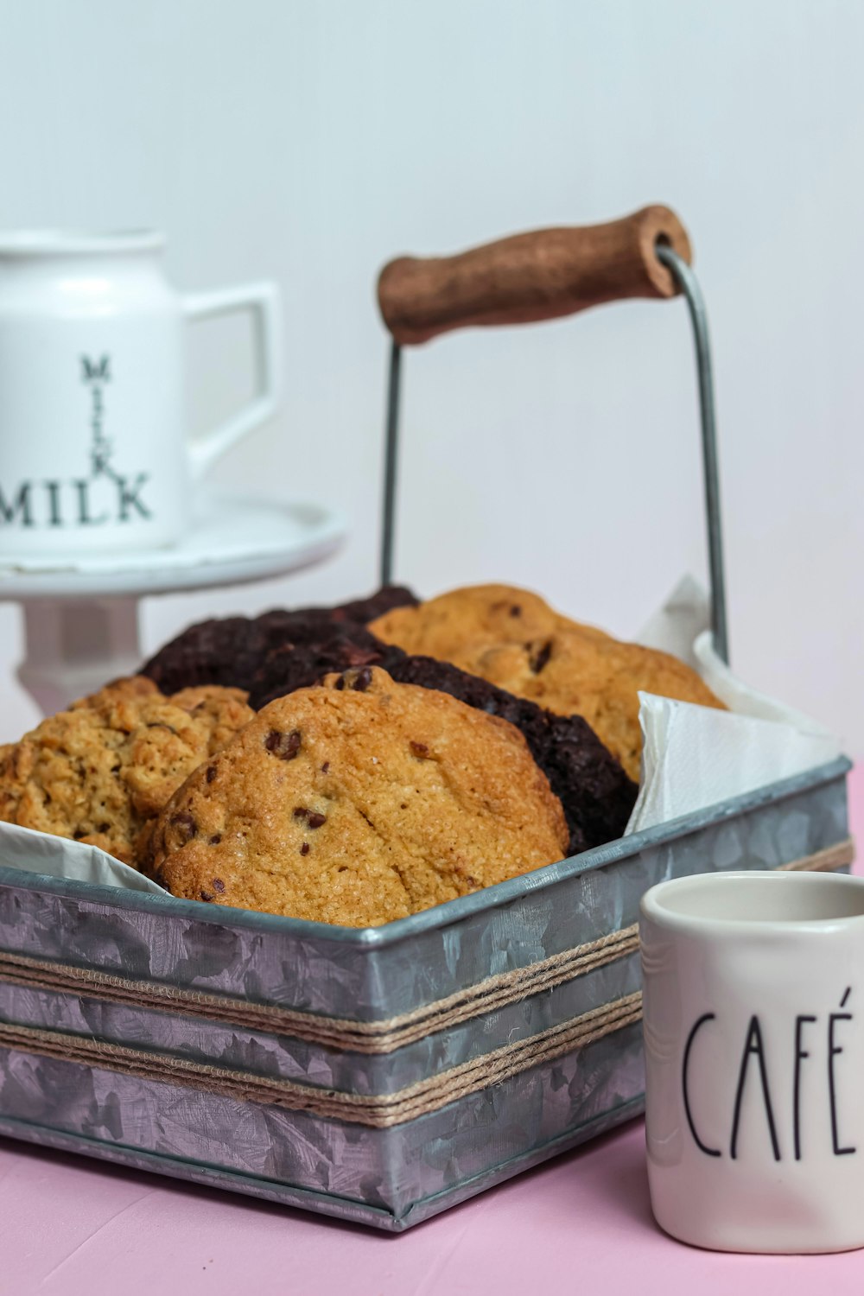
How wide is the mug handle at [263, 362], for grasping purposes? 3.7cm.
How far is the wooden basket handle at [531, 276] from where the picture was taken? 76.4cm.
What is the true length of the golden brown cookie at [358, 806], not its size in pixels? 8.9cm.
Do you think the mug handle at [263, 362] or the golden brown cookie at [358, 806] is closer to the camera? The golden brown cookie.
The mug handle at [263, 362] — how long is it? 6.7cm.
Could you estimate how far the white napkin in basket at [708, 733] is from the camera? 65.6cm.
